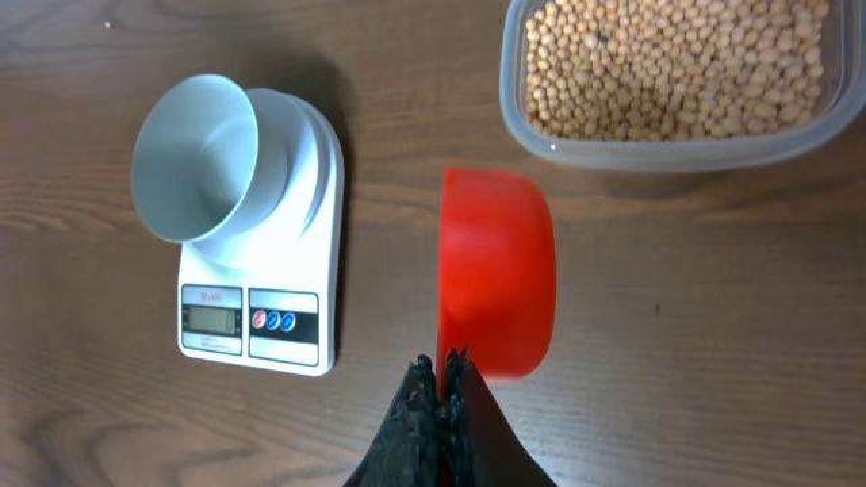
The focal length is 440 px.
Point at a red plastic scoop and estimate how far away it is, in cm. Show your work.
Pixel: (497, 257)
Endpoints: (495, 379), (499, 172)
Size in pixels = √((499 − 495)² + (379 − 172)²) = 207 px
Real size ≈ 5.5 cm
Distance = focal length × real size / size in pixels = 440 × 5.5 / 207 = 11.7 cm
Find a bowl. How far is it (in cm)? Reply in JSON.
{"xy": [693, 156], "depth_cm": 20.0}
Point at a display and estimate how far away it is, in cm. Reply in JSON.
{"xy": [211, 319], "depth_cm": 36.1}
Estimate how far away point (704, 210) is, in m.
0.259
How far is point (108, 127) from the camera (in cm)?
47.2
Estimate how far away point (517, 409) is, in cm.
28.4
